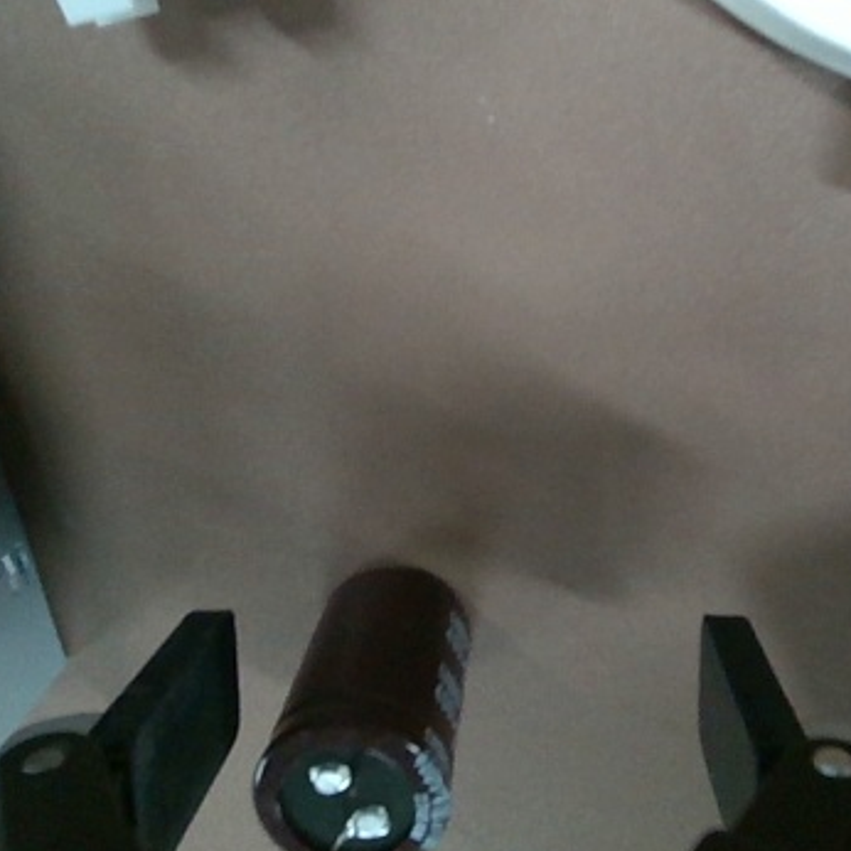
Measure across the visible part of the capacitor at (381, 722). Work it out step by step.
True size ≈ 2.8 cm
Endpoints: (293, 685), (454, 753)
Size in pixels = √((454 − 293)² + (753 − 685)²) = 175 px
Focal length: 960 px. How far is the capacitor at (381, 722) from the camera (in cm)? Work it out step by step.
Distance = focal length × true size ÷ size in pixels = 960 × 2.8 ÷ 175 = 15.4 cm
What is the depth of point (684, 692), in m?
0.187
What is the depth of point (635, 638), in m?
0.184
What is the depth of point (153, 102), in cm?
15.9
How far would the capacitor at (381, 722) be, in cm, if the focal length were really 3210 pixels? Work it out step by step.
Distance = focal length × true size ÷ size in pixels = 3210 × 2.8 ÷ 175 = 51.4 cm
